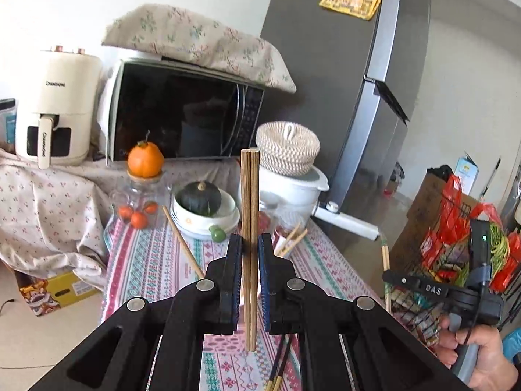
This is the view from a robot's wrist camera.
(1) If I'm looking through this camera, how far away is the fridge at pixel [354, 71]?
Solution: 25.5 in.
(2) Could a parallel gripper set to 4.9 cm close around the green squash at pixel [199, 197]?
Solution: Nope.
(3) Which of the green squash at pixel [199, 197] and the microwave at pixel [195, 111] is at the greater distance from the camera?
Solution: The microwave.
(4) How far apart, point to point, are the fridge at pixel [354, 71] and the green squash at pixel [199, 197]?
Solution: 25.3 in.
